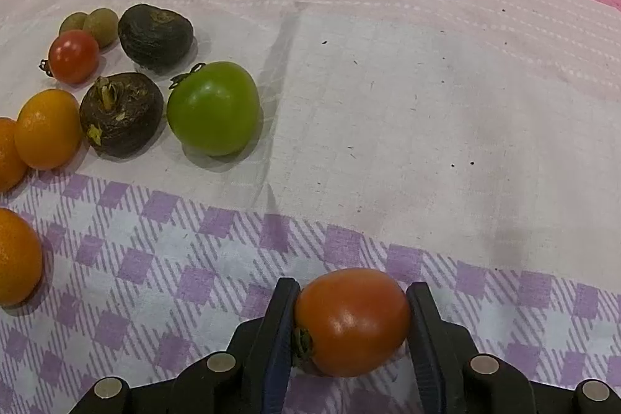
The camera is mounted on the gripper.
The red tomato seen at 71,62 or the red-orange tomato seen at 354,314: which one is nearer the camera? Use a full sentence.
Between the red tomato seen at 71,62 and the red-orange tomato seen at 354,314, the one closer to the camera is the red-orange tomato.
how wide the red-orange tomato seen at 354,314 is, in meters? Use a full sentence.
A gripper closing on the red-orange tomato seen at 354,314 needs an opening of about 0.029 meters.
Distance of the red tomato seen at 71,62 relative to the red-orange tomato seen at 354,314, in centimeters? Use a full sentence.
Taking depth into account, the red-orange tomato seen at 354,314 and the red tomato seen at 71,62 are 19.1 centimeters apart.
